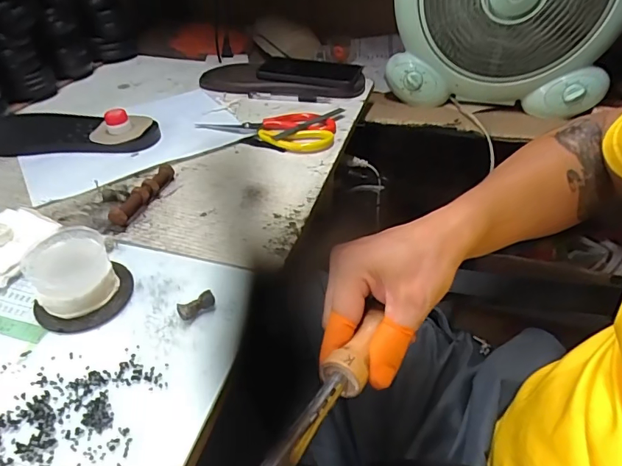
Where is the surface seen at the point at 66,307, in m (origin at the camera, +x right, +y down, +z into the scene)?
(-0.201, 0.061, 0.358)

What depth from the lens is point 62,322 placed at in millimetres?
365

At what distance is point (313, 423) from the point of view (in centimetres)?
26.2

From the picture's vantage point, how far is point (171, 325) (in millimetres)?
367

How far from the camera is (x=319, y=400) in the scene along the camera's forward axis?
0.274 metres

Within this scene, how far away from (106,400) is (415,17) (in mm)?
814

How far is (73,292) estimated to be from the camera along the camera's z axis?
35.7 centimetres

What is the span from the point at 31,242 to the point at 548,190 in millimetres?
489

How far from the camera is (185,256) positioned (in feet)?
1.411

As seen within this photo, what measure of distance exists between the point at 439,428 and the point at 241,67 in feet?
2.136

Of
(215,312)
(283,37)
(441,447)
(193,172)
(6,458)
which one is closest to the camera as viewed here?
(6,458)

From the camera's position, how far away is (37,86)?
2.343ft

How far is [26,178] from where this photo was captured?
0.557m

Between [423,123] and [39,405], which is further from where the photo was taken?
[423,123]

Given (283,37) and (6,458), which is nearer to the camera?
(6,458)

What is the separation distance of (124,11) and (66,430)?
0.813 m

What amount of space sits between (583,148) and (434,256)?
20.6cm

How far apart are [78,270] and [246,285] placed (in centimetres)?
14.4

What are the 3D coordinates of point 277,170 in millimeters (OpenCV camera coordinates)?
(-42, -78, 561)

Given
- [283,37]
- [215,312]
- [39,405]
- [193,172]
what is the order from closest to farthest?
1. [39,405]
2. [215,312]
3. [193,172]
4. [283,37]

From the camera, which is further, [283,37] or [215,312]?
[283,37]

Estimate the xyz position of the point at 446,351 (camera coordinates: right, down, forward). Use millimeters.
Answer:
(149, 132, 505)

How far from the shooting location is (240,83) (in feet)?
2.437
